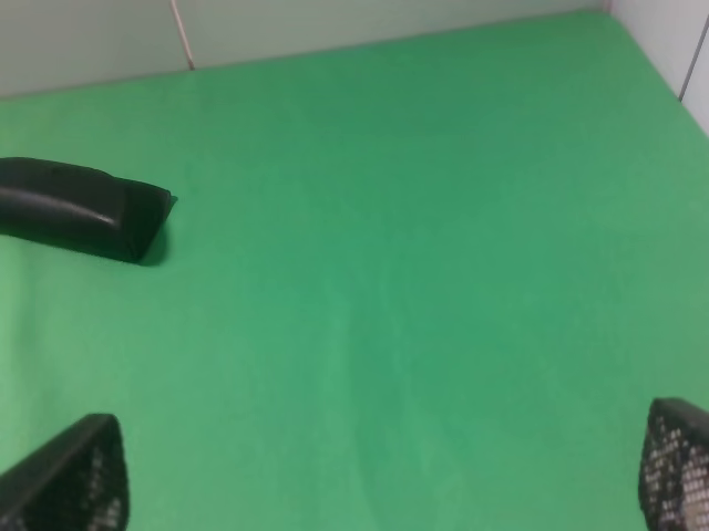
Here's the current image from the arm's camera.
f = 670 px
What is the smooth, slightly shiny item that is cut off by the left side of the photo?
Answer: It looks like a black pouch or case with a pinched, angular end.
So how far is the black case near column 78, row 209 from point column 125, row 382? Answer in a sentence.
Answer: In the real scene, the black case near column 78, row 209 and point column 125, row 382 are separated by 13.2 cm, point to point.
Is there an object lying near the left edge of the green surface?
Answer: Yes, there is.
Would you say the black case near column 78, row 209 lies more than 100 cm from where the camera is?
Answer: no
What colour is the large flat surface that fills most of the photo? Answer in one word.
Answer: Green
